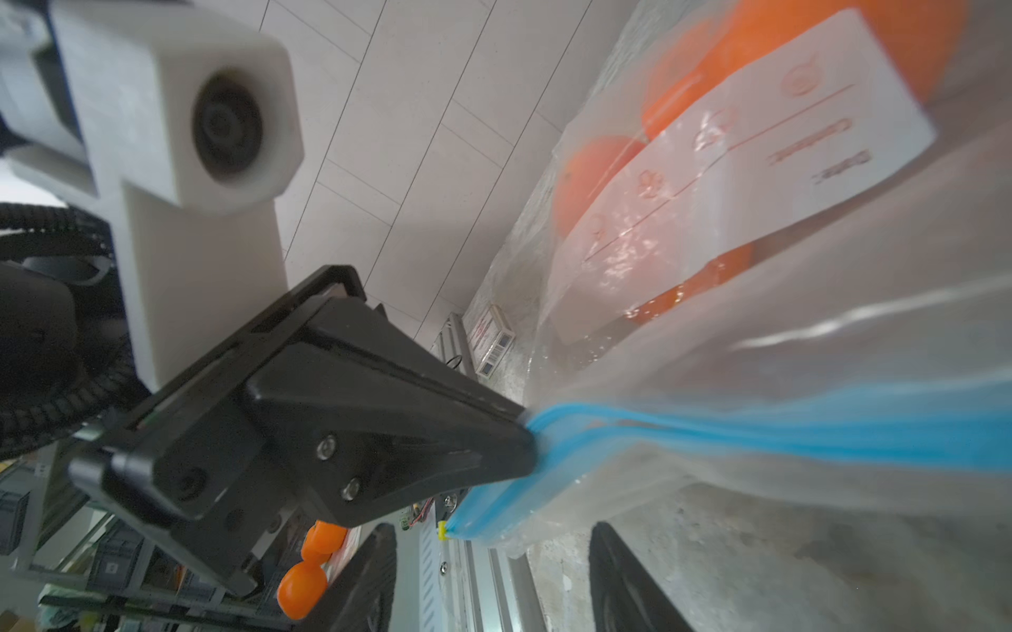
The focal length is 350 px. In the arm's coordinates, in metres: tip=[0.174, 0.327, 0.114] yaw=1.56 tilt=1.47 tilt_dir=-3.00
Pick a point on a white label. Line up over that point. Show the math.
White label: at (813, 124)
Where the gripper would land: (738, 612)
Error right in the picture ≈ 0.121 m
Error up in the picture ≈ 0.084 m
Picture right, in the arm's axes = (cos(yaw), sin(yaw)) = (cos(1.56), sin(1.56)) = (0.011, 1.000)
Picture up, in the arm's axes = (-sin(yaw), cos(yaw)) = (-1.000, 0.011)
Move = error right × picture right + error up × picture up = 0.121 × (0.011, 1.000) + 0.084 × (-1.000, 0.011) = (-0.083, 0.122) m
Target = tip + move = (0.174, 0.327) + (-0.083, 0.122) = (0.091, 0.449) m
Distance to move = √((-0.083)² + 0.122²) = 0.148 m
Already lined up (within 0.02 m)? 0.148 ≥ 0.02, so no
